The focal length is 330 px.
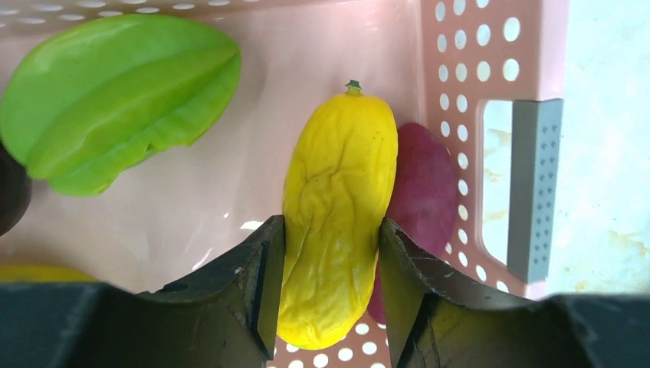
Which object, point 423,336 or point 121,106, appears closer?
point 423,336

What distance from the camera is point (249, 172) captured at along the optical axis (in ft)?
0.621

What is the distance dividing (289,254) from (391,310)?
44 mm

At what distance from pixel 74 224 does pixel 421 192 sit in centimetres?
18.7

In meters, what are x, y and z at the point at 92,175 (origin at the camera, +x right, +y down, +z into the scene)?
(-0.097, -0.003, 0.134)

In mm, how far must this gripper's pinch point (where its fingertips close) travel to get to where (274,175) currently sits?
59

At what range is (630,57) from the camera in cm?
21.6

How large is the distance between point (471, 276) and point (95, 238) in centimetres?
21.1

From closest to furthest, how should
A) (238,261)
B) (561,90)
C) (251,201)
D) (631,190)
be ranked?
(238,261) → (561,90) → (251,201) → (631,190)

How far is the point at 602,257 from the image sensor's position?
10.45 inches

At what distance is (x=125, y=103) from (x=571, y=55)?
25.0 centimetres

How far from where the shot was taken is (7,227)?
0.481 feet

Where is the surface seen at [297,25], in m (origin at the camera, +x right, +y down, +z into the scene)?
(-0.017, -0.082, 0.171)

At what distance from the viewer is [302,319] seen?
0.426 ft

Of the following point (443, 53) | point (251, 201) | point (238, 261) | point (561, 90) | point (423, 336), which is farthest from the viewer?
point (251, 201)

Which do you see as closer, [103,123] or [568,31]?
[103,123]

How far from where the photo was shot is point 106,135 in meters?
0.126

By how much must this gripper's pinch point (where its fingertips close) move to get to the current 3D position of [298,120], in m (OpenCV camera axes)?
(-0.018, -0.055, 0.036)

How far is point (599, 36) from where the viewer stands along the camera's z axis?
0.680ft

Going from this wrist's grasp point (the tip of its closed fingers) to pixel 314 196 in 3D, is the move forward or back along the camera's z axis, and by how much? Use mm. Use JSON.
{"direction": "back", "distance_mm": 23}

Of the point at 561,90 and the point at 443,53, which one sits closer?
the point at 561,90

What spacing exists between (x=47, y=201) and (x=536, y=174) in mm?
235

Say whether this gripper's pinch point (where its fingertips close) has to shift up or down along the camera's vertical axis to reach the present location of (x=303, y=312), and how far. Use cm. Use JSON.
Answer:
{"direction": "down", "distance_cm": 3.1}

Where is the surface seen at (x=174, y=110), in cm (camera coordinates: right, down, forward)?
(-6.5, -3.1, 13.8)

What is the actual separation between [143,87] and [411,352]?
13.0 cm

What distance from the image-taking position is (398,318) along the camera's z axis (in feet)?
0.327

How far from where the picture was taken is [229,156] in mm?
184
